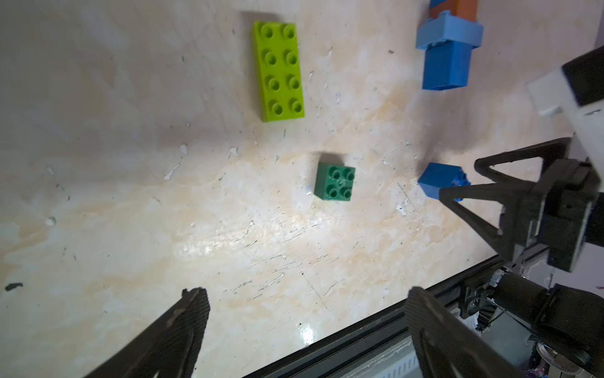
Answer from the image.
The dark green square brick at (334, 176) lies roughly 12 cm from the fingertips.
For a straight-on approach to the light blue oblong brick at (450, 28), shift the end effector 14 cm right and 12 cm up.
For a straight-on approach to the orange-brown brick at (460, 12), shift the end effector 15 cm right and 13 cm up.
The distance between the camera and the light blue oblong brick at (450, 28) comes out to 21 cm.
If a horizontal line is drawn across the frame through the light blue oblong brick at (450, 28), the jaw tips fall below it.
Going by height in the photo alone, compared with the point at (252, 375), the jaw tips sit higher.
